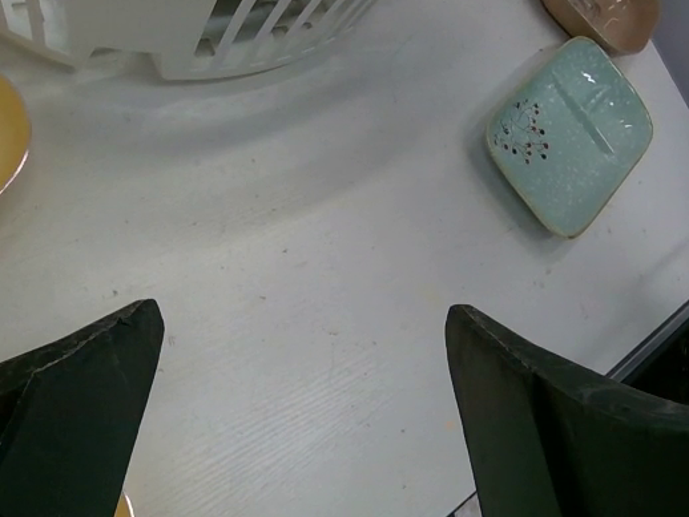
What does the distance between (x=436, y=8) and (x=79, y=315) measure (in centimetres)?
40.7

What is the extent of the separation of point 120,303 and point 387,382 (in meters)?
0.192

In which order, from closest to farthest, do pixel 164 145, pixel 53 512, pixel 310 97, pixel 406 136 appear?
pixel 53 512 → pixel 164 145 → pixel 310 97 → pixel 406 136

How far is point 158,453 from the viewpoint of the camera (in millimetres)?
304

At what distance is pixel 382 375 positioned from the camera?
1.247 ft

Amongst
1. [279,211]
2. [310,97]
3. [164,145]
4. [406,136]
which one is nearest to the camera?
[164,145]

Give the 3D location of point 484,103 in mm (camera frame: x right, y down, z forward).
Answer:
(129, -144, 488)

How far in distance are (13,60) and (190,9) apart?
137 millimetres

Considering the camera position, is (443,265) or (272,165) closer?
(272,165)

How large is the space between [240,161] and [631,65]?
0.488 metres

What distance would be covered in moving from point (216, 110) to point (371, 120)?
128 millimetres

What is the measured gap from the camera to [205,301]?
1.104 ft

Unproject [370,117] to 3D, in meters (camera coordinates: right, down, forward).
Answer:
(0.021, -0.115, 0.427)

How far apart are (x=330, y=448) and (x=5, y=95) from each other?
0.292 metres

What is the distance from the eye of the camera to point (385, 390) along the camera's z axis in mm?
378

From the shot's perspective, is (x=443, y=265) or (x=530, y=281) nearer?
(x=443, y=265)

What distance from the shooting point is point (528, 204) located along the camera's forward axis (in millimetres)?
453

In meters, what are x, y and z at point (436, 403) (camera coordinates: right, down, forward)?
(0.069, 0.108, 0.395)

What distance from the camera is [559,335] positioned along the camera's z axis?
1.522 feet

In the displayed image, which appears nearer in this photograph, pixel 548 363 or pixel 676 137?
pixel 548 363

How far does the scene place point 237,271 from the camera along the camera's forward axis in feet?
1.149

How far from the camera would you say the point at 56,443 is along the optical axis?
3.58 inches

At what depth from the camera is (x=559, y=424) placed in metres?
0.080
